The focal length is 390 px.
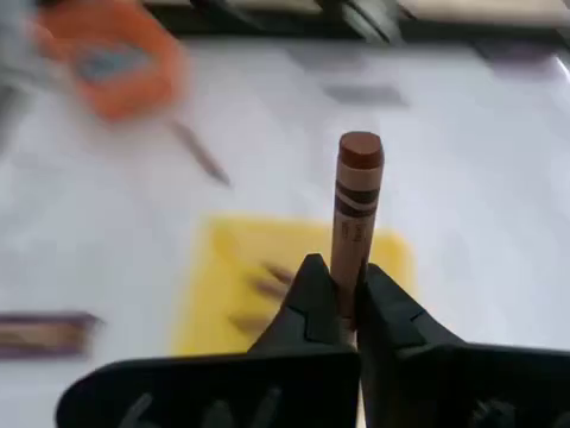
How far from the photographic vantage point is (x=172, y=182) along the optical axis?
1.320 ft

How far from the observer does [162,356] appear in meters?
0.30

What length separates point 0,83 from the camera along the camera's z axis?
0.48 meters

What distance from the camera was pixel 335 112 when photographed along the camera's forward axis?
473 mm

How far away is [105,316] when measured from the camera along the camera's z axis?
31.7 cm

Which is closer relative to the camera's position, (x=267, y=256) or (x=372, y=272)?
(x=372, y=272)

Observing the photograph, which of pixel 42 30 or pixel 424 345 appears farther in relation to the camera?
pixel 42 30

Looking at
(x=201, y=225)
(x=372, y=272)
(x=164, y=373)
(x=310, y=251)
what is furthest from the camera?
(x=201, y=225)

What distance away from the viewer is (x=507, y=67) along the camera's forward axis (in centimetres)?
52.5

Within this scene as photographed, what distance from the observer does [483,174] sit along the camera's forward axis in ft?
1.37

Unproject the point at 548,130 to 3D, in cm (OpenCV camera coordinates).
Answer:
(33.1, -10.5, 46.1)

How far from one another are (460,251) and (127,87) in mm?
391

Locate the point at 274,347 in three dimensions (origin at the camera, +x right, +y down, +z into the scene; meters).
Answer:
(-0.001, 0.021, 0.061)

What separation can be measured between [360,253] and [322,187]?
320mm

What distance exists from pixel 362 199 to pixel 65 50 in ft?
1.69

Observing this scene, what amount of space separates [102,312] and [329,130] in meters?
0.30

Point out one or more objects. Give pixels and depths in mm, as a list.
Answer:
- reddish-brown crayon (356, 190): 75 mm

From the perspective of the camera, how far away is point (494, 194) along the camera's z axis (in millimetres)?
399
